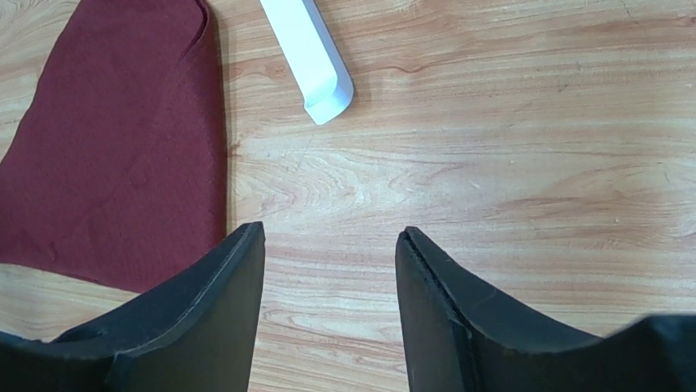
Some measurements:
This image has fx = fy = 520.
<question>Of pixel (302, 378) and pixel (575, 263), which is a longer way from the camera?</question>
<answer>pixel (302, 378)</answer>
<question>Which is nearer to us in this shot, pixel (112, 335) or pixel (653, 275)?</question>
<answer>pixel (112, 335)</answer>
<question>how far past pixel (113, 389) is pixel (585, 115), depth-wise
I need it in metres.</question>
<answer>0.229 m</answer>
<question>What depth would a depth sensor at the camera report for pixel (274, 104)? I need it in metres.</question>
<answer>0.381 m</answer>
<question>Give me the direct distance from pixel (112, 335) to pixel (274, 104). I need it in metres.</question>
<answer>0.327 m</answer>
